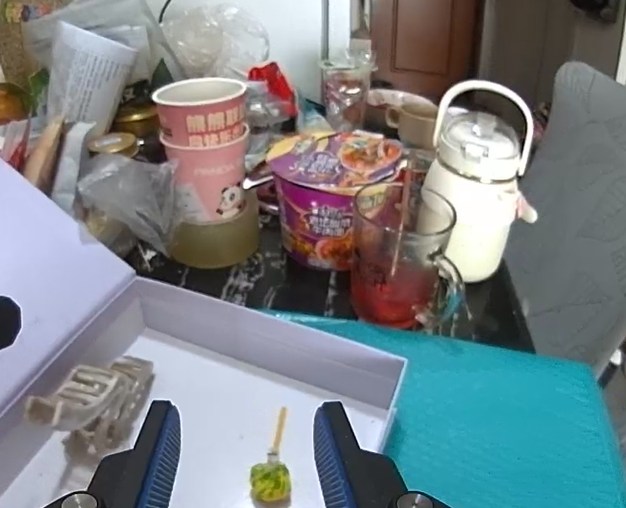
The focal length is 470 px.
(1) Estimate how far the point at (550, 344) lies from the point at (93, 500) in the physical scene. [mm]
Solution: About 675 millimeters
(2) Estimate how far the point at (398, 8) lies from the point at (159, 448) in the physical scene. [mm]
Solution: About 3921 millimeters
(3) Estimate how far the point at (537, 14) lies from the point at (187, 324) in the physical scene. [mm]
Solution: About 3107 millimeters
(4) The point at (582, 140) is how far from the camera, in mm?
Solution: About 689 millimeters
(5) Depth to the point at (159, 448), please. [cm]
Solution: About 9.2 centimeters
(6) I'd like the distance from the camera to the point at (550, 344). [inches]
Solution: About 24.3 inches
